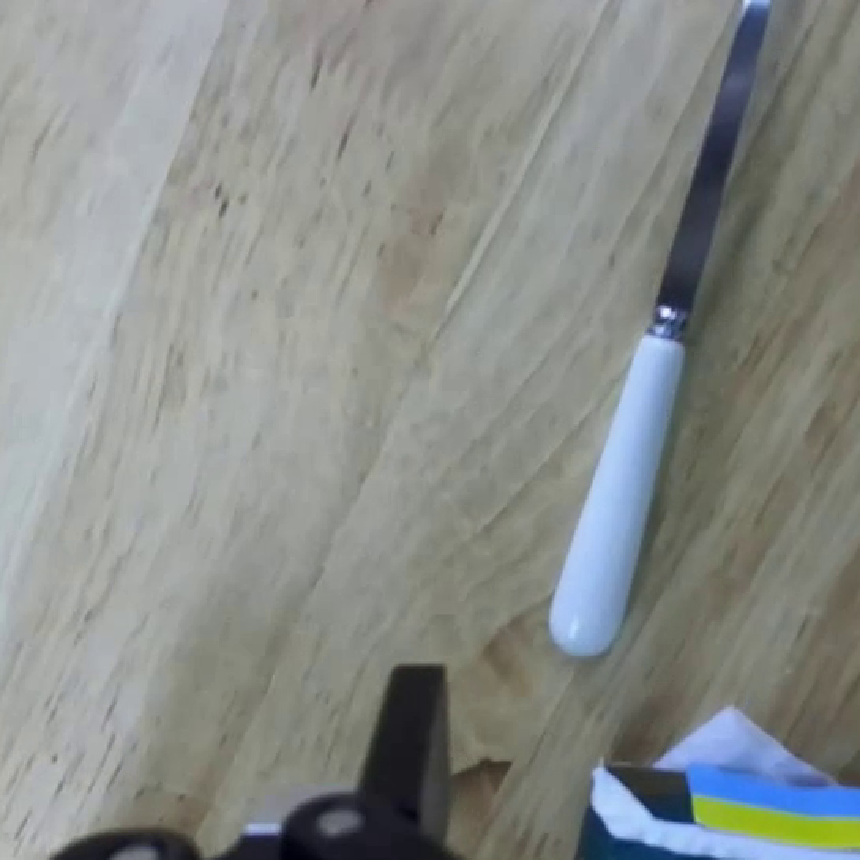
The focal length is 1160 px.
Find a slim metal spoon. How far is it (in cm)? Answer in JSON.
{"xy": [587, 609], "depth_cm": 21.2}
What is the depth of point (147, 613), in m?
0.227
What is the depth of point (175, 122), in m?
0.195
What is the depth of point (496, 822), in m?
0.241
